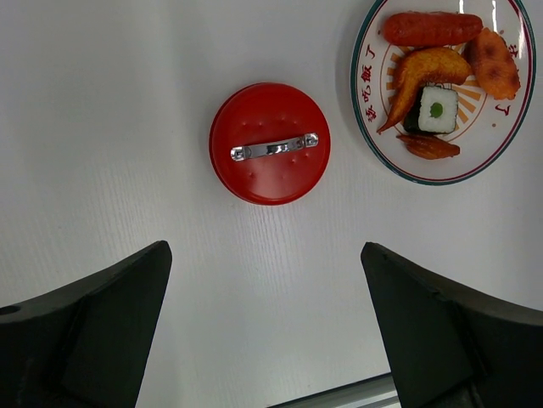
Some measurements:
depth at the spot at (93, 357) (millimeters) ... 84
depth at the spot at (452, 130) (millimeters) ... 312
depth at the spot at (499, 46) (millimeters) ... 312
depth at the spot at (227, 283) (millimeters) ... 324
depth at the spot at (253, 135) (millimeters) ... 278
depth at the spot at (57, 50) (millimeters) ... 255
